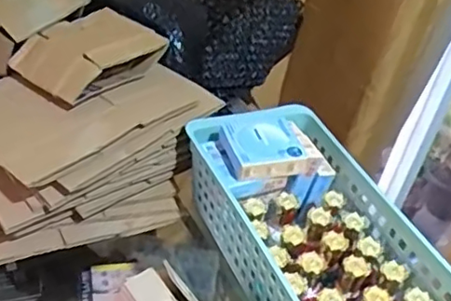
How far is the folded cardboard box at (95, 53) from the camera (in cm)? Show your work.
Edges: (9, 66), (168, 40)
True size ~ 16.3 cm
Apparent size = sqrt((168 - 9)**2 + (66 - 40)**2) = 161 px
Focal length ~ 600 px
Distance from the camera = focal length * true size / apparent size = 600 * 16.3 / 161 = 60.7 cm
